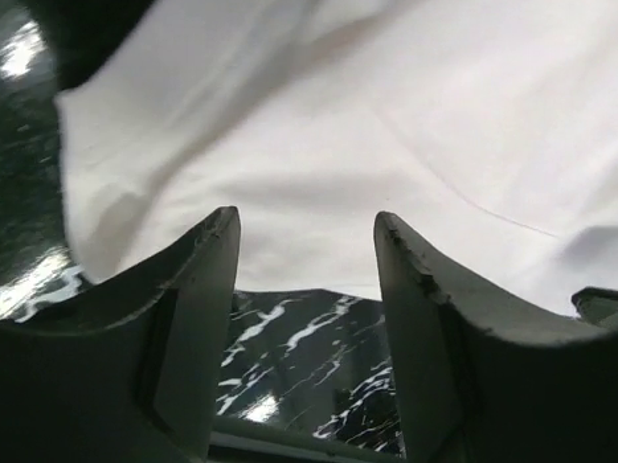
To bring the tool in line with the cloth seen at (417, 32), nudge it right.
In the pointing direction, the distance still to close between the jaws and the cloth seen at (417, 32) is 0.059 m.
